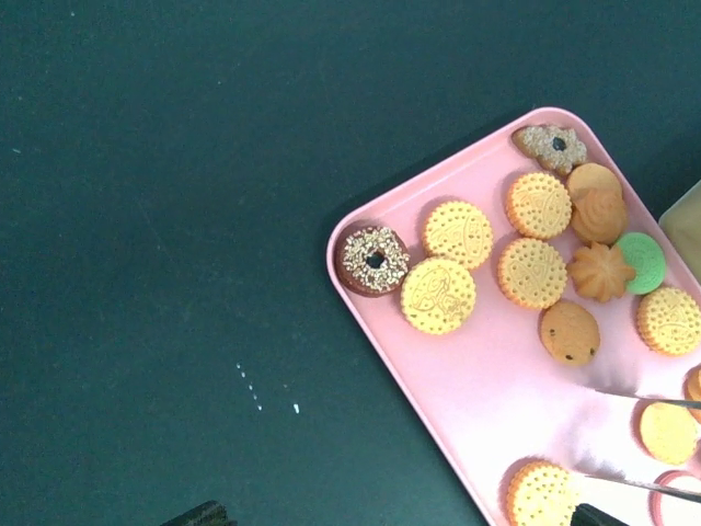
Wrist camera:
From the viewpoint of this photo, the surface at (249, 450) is 10.7 inches away.
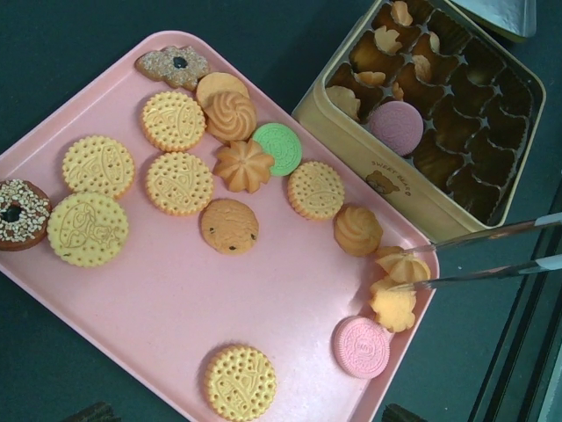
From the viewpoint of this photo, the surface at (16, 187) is 8.6 inches away.
